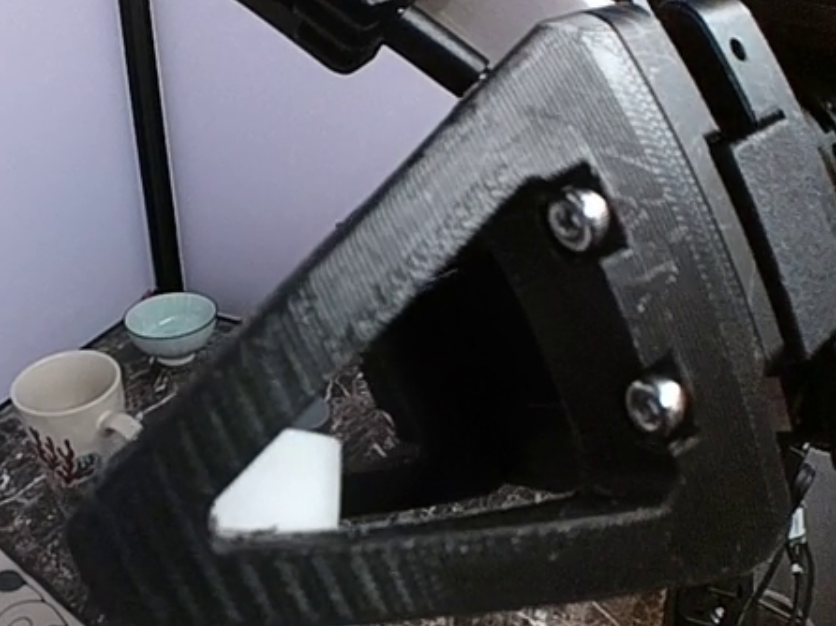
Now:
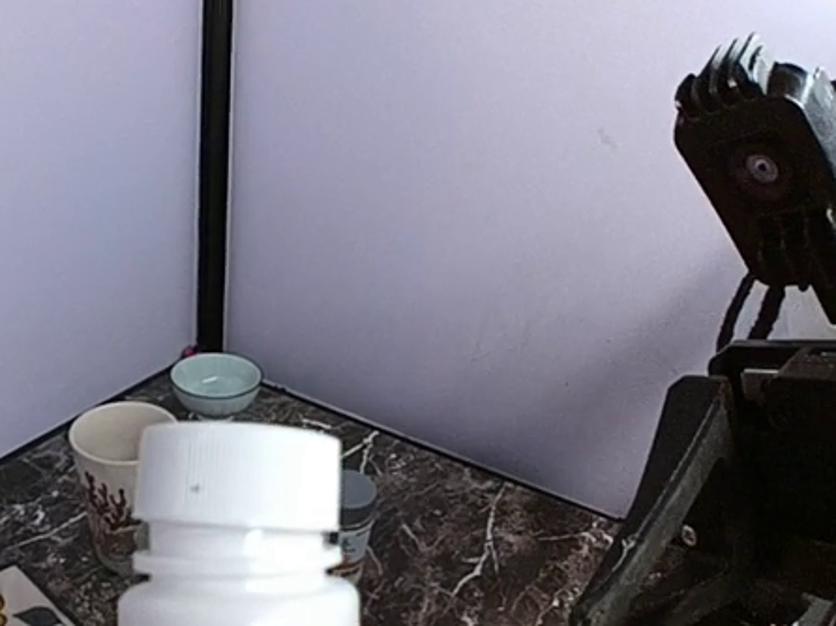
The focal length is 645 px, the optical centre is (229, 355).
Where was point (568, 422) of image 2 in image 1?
hidden
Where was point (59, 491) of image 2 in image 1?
[23, 453]
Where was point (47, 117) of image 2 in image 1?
out of view
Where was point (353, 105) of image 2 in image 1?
hidden
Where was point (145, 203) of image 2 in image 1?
[79, 152]
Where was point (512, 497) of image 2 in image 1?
hidden
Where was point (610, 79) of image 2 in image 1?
out of view
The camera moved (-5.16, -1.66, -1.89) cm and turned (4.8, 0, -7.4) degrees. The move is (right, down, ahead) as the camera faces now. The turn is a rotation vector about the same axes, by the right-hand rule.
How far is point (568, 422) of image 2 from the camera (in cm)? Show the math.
In image 1: hidden, so can't triangulate
Depth ≈ 69.5 cm
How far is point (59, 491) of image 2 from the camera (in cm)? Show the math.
In image 1: (23, 453)
Lens distortion: too large to triangulate
Depth ≈ 66.2 cm
